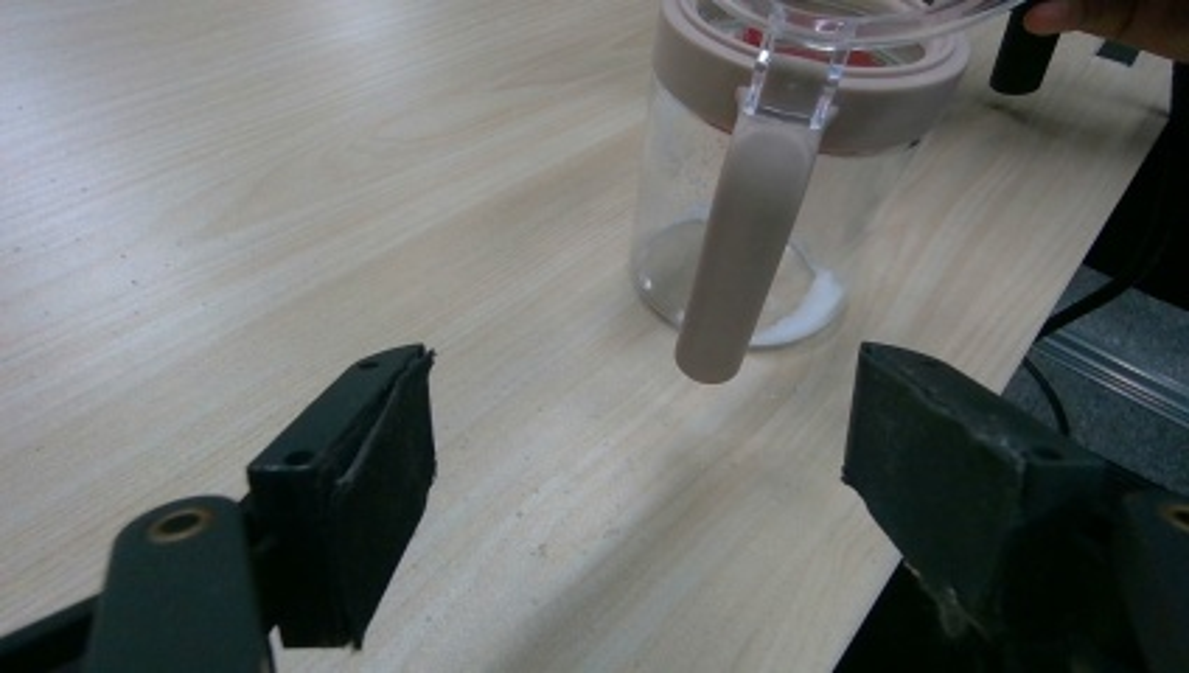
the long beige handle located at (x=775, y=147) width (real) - 2 centimeters.
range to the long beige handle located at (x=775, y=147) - 12 centimeters.
